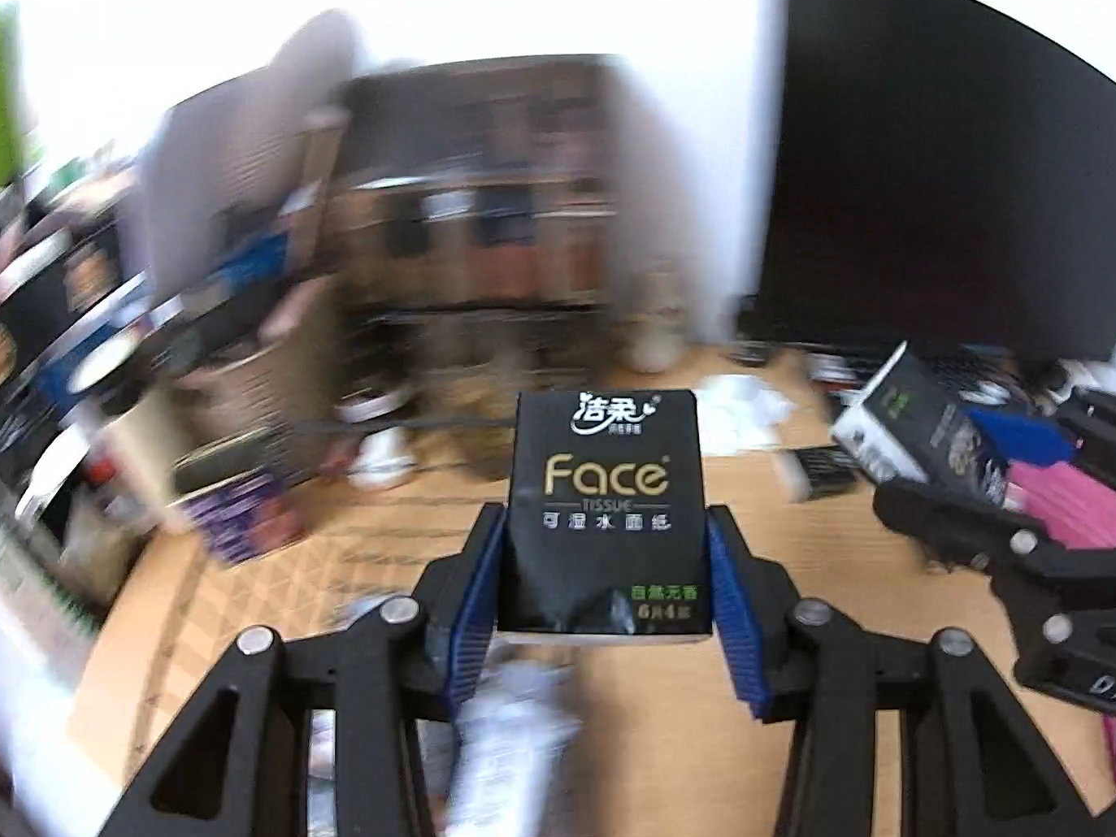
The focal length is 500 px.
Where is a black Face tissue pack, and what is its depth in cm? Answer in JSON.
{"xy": [605, 511], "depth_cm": 10.8}
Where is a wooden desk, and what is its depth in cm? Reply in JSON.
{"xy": [851, 564], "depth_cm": 32.2}
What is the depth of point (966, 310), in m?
0.366
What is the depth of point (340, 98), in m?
0.345
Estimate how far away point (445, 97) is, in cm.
35.1
